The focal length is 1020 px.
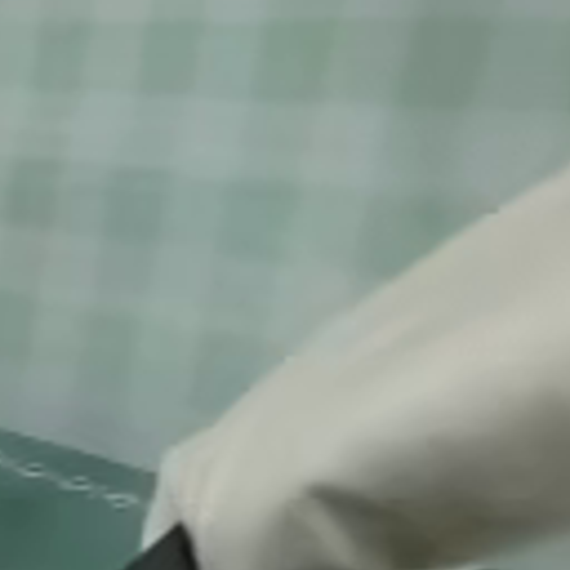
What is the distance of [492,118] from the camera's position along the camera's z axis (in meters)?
0.456

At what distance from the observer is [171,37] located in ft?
1.807

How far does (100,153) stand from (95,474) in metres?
0.180

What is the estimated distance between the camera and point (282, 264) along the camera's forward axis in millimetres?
508

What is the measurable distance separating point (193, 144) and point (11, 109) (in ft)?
0.466

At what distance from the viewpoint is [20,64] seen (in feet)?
2.009

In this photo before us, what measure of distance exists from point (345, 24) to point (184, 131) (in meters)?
0.103

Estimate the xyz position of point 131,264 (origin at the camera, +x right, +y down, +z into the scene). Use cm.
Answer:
(-8.4, -1.1, 55.7)

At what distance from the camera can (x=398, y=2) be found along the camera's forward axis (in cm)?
48.4

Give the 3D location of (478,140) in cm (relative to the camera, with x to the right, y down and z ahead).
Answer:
(8.5, -6.3, 45.8)

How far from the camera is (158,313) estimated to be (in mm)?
545

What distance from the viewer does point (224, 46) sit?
53.3 cm

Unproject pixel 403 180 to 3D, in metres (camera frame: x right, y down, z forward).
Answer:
(0.054, -0.048, 0.476)

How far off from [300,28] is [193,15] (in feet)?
0.222

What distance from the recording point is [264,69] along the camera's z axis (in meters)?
0.519

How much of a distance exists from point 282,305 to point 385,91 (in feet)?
0.370

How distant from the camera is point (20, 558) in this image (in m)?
0.588

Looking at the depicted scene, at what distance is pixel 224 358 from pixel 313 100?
0.136 m
